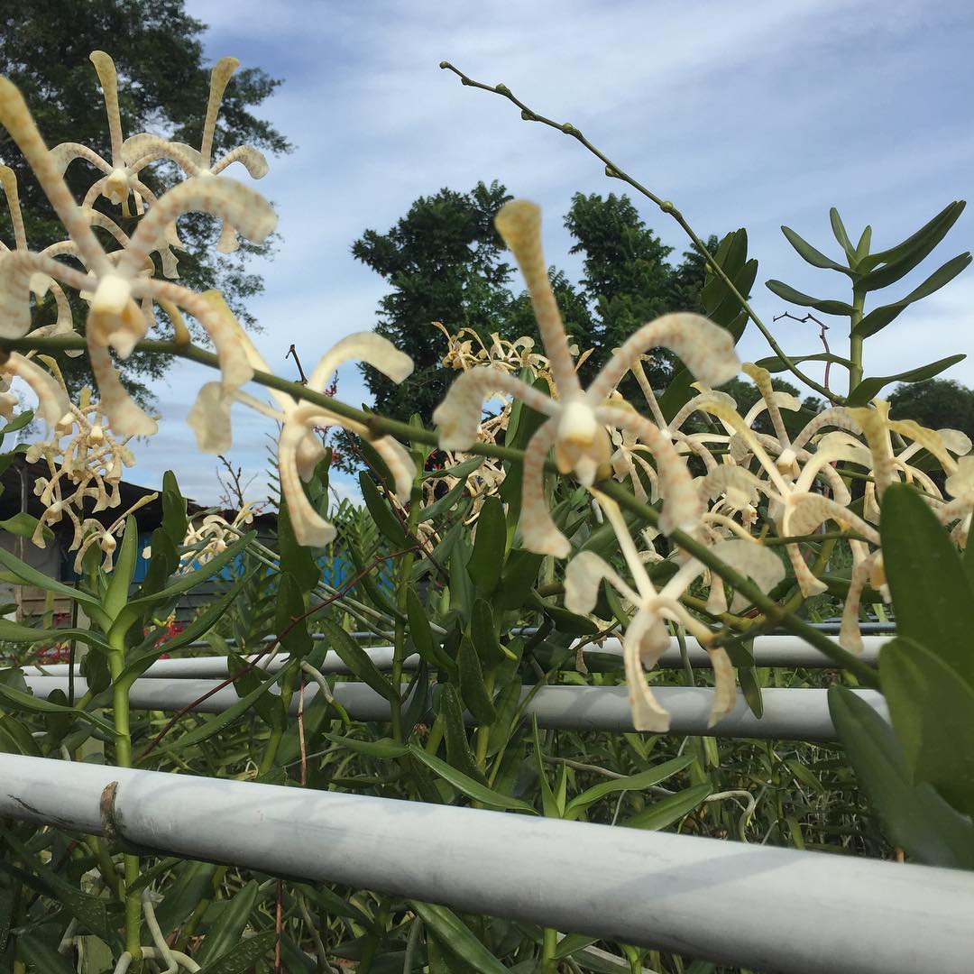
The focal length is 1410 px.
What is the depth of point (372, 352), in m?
0.37
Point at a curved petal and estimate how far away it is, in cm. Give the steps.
Position in the image: (538, 285)
Edge pixels: (511, 199), (572, 392)
Size in pixels = √((572 − 511)² + (392 − 199)²) = 202 px
Real size ≈ 5.0 cm
Distance = focal length × real size ÷ size in pixels = 1410 × 5.0 ÷ 202 = 34.9 cm
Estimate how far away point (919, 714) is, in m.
0.36
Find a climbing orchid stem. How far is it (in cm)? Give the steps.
Position in the image: (665, 207)
Edge pixels: (442, 61), (842, 400)
Size in pixels = √((842 − 442)² + (400 − 61)²) = 524 px
Real size ≈ 23.4 cm
Distance = focal length × real size ÷ size in pixels = 1410 × 23.4 ÷ 524 = 63.0 cm
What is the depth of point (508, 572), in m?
0.55
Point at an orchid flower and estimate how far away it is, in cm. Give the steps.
Position in the image: (576, 402)
Edge pixels: (498, 212), (665, 528)
Size in pixels = √((665 − 498)² + (528 − 212)²) = 357 px
Real size ≈ 8.9 cm
Distance = focal length × real size ÷ size in pixels = 1410 × 8.9 ÷ 357 = 35.2 cm
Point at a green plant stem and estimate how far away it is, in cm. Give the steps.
Position in the image: (491, 452)
Edge pixels: (0, 343), (873, 677)
Size in pixels = √((873 − 0)² + (677 − 343)²) = 935 px
Real size ≈ 23.8 cm
Distance = focal length × real size ÷ size in pixels = 1410 × 23.8 ÷ 935 = 35.9 cm
